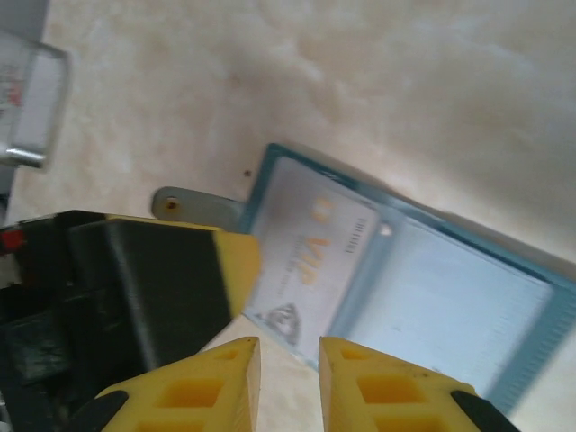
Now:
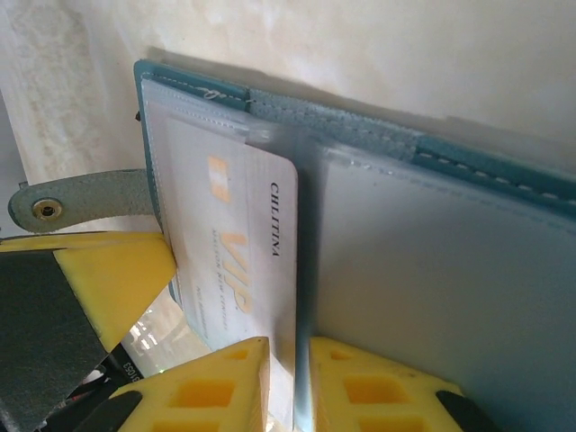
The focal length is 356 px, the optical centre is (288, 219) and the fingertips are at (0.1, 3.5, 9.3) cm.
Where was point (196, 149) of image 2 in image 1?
[309, 192]
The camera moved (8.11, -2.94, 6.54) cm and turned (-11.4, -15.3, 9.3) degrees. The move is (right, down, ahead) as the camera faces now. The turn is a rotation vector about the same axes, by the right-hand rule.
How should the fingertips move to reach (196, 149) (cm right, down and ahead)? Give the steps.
In image 1: (309, 192)
Lens distortion: small
Without the rotation = (309, 192) rotated by (11.4, 15.3, -9.3) degrees = (400, 104)
Disparity in x = 400 - 196 = 204 px
Pixels from centre = 400 - 288 = 112 px
Depth = (focal length * move right - pixels from centre * move ahead) / disparity = (356 * 8.11 - 112 * 6.54) / 204 = (2887.16 - 732.48) / 204 = 2154.68 / 204 = 10.6 cm
Right of the camera = (x - centre x) * depth / focal length = (196 - 288) * 10.6 / 356 = -2.7 cm
Down from the camera = (y - centre y) * depth / focal length = (149 - 219) * 10.6 / 356 = -2.1 cm
From the fingertips = (right, down, depth) - fingertips = (-2.7, -2.1, 10.6) - (0.1, 3.5, 9.3) = (-2.8, -5.6, 1.3) cm
Is that point where the fingertips would close? no
